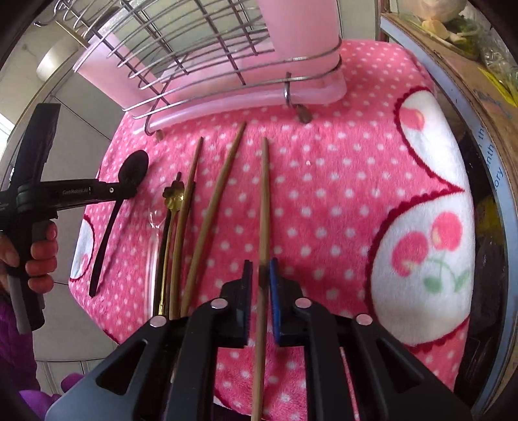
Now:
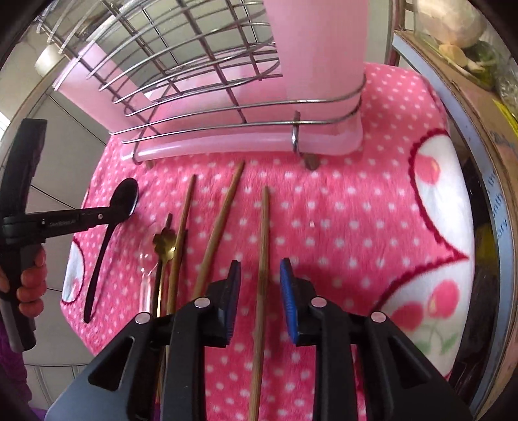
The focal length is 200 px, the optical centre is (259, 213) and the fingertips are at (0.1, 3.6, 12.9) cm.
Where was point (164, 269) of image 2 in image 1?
[172, 221]
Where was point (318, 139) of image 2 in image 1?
[307, 92]
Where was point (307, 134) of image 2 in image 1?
[297, 89]
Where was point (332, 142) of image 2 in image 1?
[319, 94]
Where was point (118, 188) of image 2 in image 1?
[128, 160]
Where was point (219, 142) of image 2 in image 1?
[222, 104]
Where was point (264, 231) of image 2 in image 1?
[265, 172]
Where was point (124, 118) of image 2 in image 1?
[137, 94]
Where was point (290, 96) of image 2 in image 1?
[280, 57]
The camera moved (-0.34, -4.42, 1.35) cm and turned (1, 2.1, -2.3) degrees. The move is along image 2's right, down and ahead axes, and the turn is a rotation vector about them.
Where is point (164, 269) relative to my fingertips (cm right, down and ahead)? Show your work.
In image 1: (172, 221)
Lens distortion: too large to triangulate
Depth by eye ≈ 16.2 cm
Right of the camera ≈ -8.6 cm
Down from the camera ≈ 5.0 cm
From the fingertips = (right, down, depth) - fingertips = (-8.6, 5.0, 16.2) - (0.1, 3.6, 12.9) = (-8.7, 1.4, 3.3) cm
Is that point where the fingertips would close? no
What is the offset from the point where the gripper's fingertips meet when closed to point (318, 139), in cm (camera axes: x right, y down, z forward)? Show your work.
In image 1: (307, 92)
Lens distortion: too large to triangulate
Depth by eye ≈ 12.8 cm
Right of the camera ≈ 4.1 cm
Down from the camera ≈ -5.2 cm
From the fingertips = (right, down, depth) - fingertips = (4.1, -5.2, 12.8) - (0.1, 3.6, 12.9) = (4.0, -8.8, -0.1) cm
Is that point where the fingertips would close? no
